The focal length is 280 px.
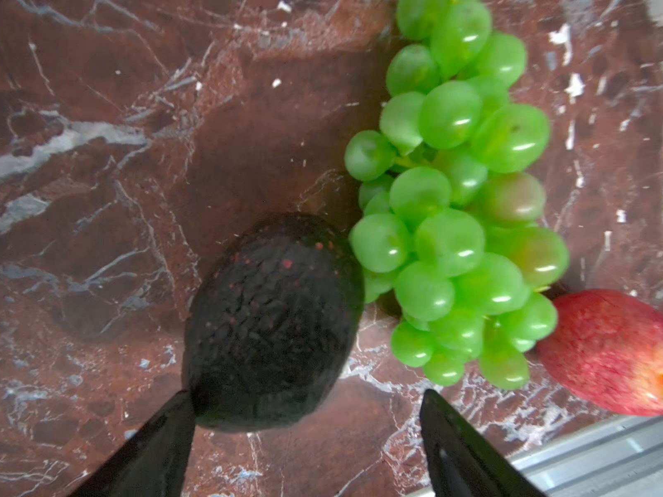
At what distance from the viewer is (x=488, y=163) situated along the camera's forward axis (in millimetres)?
90

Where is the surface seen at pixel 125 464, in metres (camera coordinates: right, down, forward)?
(-0.047, 0.046, 0.060)

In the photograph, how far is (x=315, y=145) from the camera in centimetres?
12.4

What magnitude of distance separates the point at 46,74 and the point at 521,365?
0.214 metres

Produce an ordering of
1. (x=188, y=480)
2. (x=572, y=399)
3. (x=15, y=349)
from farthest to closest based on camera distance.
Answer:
(x=572, y=399)
(x=188, y=480)
(x=15, y=349)

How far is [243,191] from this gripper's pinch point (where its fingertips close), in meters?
0.084

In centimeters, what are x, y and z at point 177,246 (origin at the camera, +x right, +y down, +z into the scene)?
(-6.8, -0.1, 11.7)

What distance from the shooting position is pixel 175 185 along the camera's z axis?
111 mm

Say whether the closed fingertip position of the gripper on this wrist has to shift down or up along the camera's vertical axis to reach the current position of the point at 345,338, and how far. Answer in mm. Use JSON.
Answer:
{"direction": "up", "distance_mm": 24}

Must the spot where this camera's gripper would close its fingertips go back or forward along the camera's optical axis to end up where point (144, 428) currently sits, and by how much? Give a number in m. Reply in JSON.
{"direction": "back", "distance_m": 0.023}

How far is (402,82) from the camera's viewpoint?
0.351ft

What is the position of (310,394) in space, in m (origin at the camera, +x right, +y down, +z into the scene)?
(-0.007, 0.041, 0.084)

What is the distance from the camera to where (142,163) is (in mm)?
106

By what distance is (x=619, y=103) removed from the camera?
0.537ft

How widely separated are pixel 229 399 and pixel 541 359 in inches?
7.16

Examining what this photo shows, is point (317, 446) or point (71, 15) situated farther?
point (317, 446)

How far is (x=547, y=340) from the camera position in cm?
16.8

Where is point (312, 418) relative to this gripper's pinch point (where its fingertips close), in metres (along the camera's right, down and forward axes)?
(-0.002, 0.039, 0.064)

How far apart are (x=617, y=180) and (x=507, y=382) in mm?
136

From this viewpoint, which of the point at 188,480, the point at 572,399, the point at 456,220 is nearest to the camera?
the point at 456,220

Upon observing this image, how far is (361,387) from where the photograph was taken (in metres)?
0.162

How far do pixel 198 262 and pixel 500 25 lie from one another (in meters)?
0.171

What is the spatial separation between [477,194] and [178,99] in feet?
0.382

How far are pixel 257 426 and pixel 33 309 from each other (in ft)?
0.355

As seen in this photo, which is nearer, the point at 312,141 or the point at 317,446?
the point at 312,141

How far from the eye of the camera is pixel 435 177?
0.089 meters

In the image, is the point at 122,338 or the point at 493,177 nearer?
the point at 493,177
